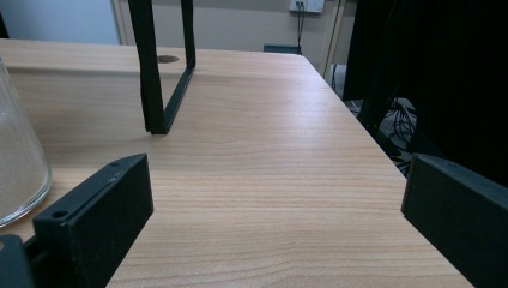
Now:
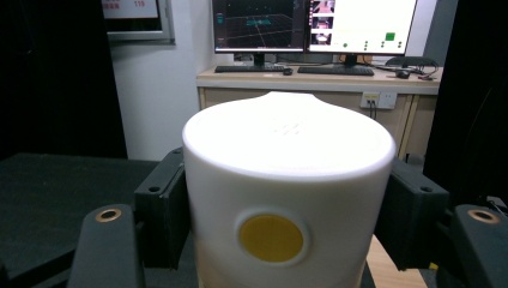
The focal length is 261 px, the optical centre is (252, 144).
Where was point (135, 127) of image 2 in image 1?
[30, 32]
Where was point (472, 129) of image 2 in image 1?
[388, 23]
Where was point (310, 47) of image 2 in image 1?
out of view
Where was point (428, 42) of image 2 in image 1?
out of view
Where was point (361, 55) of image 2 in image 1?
out of view
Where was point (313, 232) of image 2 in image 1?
moved
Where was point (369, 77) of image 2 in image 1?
out of view
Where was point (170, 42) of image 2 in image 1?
out of view
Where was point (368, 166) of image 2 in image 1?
out of view
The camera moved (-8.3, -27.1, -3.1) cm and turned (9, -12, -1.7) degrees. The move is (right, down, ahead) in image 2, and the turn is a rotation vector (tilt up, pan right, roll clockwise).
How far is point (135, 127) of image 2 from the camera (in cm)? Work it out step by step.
In image 1: (30, 32)
Lens distortion: small
With the camera's turn undone = (30, 32) rotated by (-9, 12, 1.7) degrees = (121, 84)
Parallax in y = 84 − 127 = -43 px
Pixels from centre = 84 − 144 = -60 px
Depth = (focal length × move down − pixels from centre × move ahead) / parallax = (261 × (-27.1) − (-60) × (-3.1)) / (-43) = (-7073.1 − 186) / (-43) = -7259.1 / (-43) = 168.8 cm
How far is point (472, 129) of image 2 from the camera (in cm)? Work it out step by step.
In image 1: (388, 23)
Lens distortion: small
With the camera's turn undone = (388, 23) rotated by (-9, 12, 1.7) degrees = (459, 62)
Parallax in y = 62 − 129 = -67 px
Pixels from centre = 62 − 144 = -82 px
Depth = (focal length × move down − pixels from centre × move ahead) / parallax = (261 × (-27.1) − (-82) × (-3.1)) / (-67) = (-7073.1 − 254.2) / (-67) = -7327.3 / (-67) = 109.4 cm
